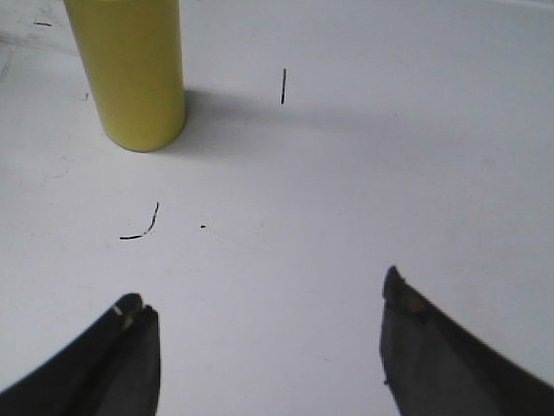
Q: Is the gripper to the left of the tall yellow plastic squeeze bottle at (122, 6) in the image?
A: no
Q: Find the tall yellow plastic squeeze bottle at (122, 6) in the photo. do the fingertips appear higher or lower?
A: lower
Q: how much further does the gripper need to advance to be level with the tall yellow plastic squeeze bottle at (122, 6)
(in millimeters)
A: approx. 169mm
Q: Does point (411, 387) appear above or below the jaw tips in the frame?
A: below
